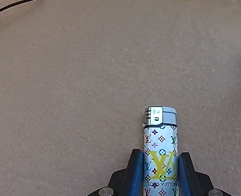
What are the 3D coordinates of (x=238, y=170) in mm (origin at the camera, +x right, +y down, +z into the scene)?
(87, 55, 118)

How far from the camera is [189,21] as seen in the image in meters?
0.202

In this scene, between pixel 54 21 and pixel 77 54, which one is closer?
pixel 77 54

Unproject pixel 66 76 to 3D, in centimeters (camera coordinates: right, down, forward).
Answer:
(-4.7, -1.8, 16.0)

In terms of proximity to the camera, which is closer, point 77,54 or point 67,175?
point 67,175

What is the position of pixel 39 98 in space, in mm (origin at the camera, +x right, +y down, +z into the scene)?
(-68, 0, 150)

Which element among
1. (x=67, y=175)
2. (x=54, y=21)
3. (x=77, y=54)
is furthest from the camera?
(x=54, y=21)

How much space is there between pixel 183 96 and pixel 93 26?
0.118 metres

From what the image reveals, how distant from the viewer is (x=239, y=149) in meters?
0.126

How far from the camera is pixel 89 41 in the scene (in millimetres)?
181

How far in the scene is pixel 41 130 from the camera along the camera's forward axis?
136 millimetres

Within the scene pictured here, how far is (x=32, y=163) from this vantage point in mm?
124

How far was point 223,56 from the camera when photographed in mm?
175

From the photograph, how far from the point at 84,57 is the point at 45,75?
3.9 centimetres

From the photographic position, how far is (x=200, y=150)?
12.7 centimetres

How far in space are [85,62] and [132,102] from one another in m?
0.057

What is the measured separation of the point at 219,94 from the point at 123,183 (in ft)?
0.386

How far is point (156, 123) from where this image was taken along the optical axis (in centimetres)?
12.7

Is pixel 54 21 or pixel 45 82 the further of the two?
pixel 54 21

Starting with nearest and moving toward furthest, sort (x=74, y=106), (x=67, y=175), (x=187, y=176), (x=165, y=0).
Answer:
(x=187, y=176), (x=67, y=175), (x=74, y=106), (x=165, y=0)

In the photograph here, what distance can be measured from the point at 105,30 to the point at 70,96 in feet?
0.265

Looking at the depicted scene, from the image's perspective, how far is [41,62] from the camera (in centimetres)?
16.9

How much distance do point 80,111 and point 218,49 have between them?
5.94 inches
